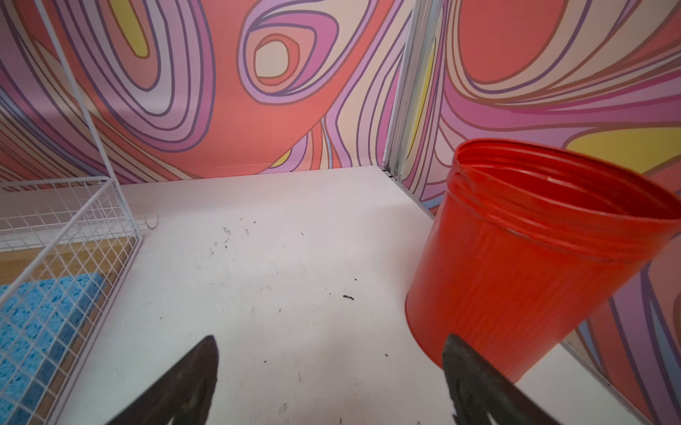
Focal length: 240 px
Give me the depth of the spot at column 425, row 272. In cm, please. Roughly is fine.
About 20 centimetres.

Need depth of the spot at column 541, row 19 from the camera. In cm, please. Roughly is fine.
About 26 centimetres.

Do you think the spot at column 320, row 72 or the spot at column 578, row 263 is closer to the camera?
The spot at column 578, row 263.

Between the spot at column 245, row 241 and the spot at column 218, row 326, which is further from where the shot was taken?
The spot at column 245, row 241.

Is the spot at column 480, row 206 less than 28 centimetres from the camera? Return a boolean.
True

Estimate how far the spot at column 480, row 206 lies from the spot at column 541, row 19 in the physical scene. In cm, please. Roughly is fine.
About 28 centimetres.

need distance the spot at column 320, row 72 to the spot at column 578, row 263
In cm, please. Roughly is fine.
About 43 centimetres.

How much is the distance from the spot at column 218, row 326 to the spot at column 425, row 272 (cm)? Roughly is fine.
About 19 centimetres.

